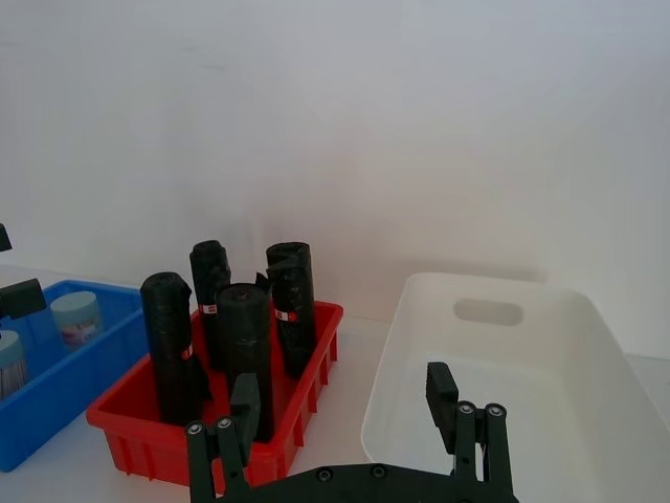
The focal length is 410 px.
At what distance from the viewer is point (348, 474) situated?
10.8 centimetres

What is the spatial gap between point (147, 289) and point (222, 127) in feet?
0.98

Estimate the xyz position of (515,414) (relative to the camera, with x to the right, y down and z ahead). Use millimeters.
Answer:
(193, 172, 433)

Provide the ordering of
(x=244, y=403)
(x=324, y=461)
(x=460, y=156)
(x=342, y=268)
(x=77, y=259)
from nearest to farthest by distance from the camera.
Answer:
(x=244, y=403) → (x=324, y=461) → (x=460, y=156) → (x=342, y=268) → (x=77, y=259)

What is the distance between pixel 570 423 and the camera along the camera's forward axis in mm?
415

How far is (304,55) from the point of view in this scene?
1.674 ft

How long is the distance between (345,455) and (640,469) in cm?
23.5

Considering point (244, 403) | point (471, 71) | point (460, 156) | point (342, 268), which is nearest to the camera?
point (244, 403)

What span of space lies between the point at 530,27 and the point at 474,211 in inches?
8.20

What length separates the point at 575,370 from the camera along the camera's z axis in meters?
0.43

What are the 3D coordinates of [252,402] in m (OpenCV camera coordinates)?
(-0.029, 0.055, 0.151)

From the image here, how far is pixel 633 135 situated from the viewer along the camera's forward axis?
441mm

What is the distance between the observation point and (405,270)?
0.58 m

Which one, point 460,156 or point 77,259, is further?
point 77,259

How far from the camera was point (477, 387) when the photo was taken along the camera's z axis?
47.2cm

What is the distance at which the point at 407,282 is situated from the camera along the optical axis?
1.555 feet

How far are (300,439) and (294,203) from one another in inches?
12.50

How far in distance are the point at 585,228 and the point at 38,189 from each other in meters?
0.84

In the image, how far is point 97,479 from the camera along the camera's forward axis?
0.37 meters

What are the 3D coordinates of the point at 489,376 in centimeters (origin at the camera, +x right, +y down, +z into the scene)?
(18.5, 14.8, 48.6)

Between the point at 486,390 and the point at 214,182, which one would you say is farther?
the point at 214,182

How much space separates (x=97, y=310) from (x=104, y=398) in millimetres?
188

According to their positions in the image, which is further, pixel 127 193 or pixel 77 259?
pixel 77 259
